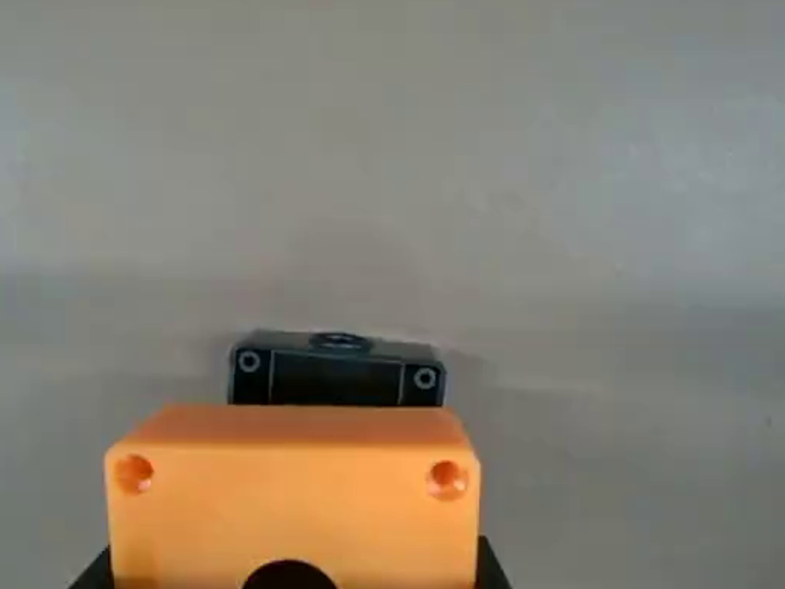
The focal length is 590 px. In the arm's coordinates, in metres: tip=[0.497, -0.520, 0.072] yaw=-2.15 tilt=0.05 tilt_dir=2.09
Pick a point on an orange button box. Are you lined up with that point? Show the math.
Orange button box: pixel (291, 557)
Going straight down, the gripper lands at: (304, 549)
Offset right in the image ≈ 0.001 m
Offset up in the image ≈ 0.017 m
Image right, in the arm's axes = (cos(yaw), sin(yaw)) = (cos(-2.15), sin(-2.15)) = (-0.547, -0.837)
Image up, in the arm's axes = (-sin(yaw), cos(yaw)) = (0.837, -0.547)
Move = offset right × image right + offset up × image up = 0.001 × (-0.547, -0.837) + 0.017 × (0.837, -0.547) = (0.014, -0.010) m
Target = tip + move = (0.497, -0.520) + (0.014, -0.010) = (0.511, -0.530) m
Length of the move = √(0.014² + (-0.010)²) = 0.017 m
Lined up (within 0.02 m)? 0.017 < 0.02, so yes
